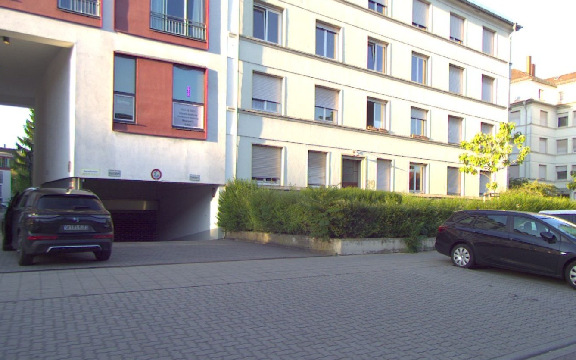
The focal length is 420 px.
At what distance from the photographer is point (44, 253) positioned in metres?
10.5

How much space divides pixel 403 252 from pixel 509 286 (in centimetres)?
446

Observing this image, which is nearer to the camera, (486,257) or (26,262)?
(26,262)

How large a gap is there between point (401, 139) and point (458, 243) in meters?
13.9

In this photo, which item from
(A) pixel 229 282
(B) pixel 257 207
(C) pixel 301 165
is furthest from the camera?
(C) pixel 301 165

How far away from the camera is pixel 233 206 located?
1648 centimetres

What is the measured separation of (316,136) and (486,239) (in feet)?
38.0

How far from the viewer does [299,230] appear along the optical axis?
45.5 feet

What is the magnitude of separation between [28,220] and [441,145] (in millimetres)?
22971

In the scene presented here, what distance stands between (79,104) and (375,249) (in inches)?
442

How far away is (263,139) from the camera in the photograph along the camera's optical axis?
62.0ft

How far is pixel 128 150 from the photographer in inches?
622

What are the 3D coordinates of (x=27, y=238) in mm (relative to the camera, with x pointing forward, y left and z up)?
(8352, 5215, -1126)

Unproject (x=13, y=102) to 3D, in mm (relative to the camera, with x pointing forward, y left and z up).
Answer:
(24057, 15488, 4155)

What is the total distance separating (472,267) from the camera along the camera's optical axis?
10.6 metres

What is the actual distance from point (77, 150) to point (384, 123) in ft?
50.2

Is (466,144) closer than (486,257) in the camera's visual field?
No

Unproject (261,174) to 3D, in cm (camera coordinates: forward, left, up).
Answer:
(1901, 118, 23)

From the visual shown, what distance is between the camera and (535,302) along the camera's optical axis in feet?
23.3

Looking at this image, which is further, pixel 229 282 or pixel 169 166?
pixel 169 166

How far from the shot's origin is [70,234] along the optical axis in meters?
8.80

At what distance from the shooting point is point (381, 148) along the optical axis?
23.1 meters

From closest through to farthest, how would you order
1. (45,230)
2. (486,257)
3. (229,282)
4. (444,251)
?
(229,282)
(45,230)
(486,257)
(444,251)
